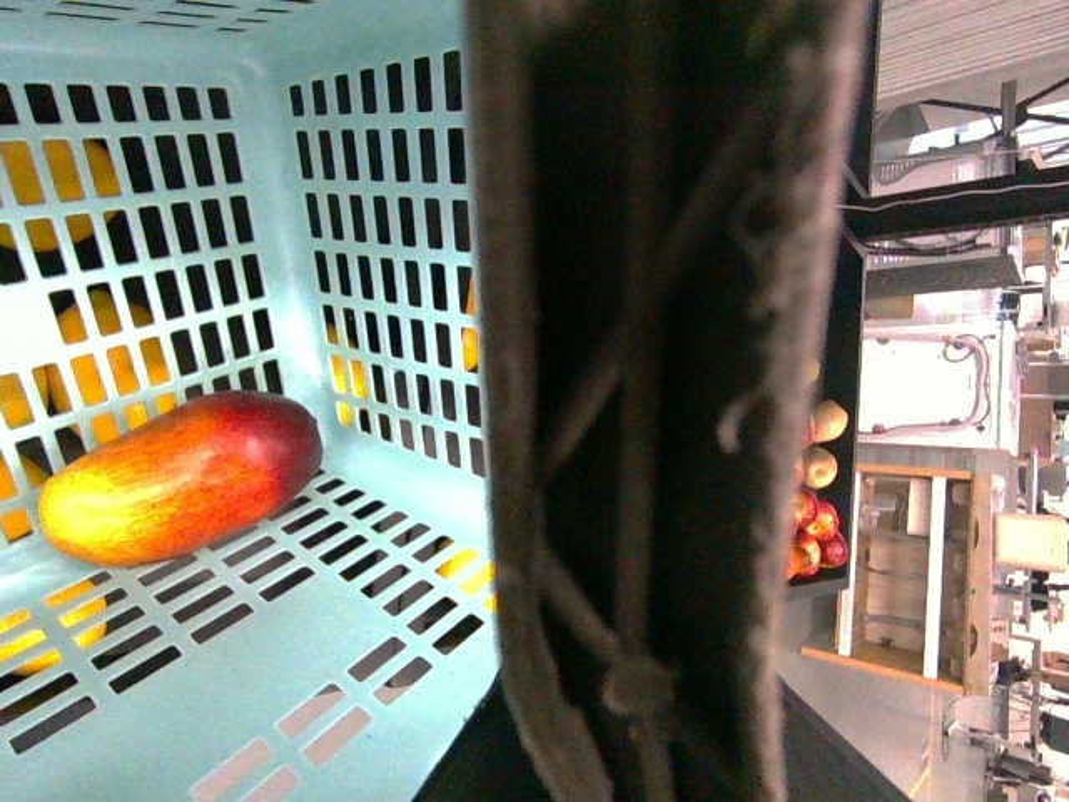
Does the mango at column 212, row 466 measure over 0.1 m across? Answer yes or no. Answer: No.
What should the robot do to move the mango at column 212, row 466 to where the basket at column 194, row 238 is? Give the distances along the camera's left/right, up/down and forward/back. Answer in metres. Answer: 0.015 m to the left, 0.099 m up and 0.014 m forward.
